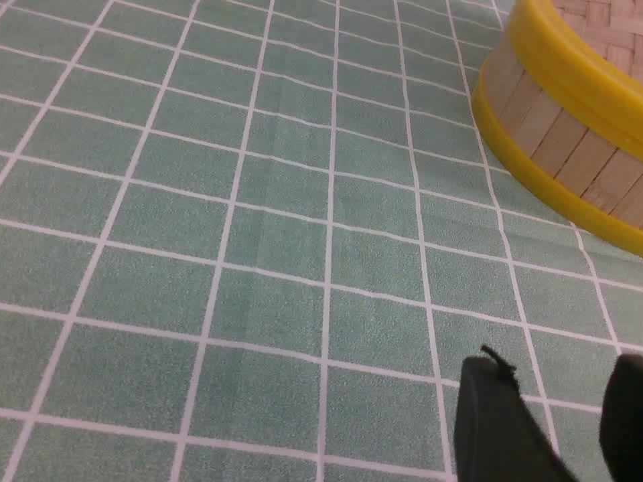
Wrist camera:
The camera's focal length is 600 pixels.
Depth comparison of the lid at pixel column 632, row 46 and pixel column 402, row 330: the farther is the lid at pixel column 632, row 46.
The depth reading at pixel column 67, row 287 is 230 mm.
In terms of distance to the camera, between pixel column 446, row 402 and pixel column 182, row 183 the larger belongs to pixel column 182, row 183.
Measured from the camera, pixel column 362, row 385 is 235 mm away.
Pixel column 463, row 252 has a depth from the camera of 306 mm.
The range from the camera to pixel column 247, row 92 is 350 mm.
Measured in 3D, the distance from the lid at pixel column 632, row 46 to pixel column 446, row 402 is 226 mm.
